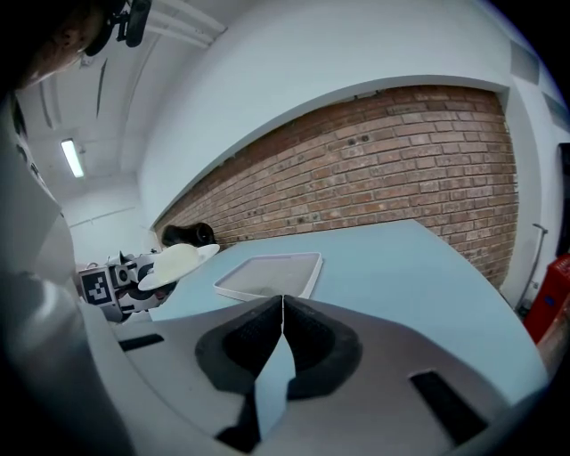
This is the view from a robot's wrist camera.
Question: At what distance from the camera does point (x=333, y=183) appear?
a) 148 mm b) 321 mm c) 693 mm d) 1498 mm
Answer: c) 693 mm

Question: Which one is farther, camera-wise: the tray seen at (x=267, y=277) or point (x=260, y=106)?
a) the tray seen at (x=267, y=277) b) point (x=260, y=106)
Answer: b) point (x=260, y=106)

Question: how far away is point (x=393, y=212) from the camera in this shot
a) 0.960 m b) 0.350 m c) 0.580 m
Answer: c) 0.580 m

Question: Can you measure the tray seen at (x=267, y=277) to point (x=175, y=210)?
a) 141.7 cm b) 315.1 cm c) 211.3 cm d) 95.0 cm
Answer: c) 211.3 cm

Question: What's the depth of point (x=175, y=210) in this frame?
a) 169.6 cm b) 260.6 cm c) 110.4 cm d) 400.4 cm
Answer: a) 169.6 cm

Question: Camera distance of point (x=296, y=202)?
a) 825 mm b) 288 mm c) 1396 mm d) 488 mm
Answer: a) 825 mm

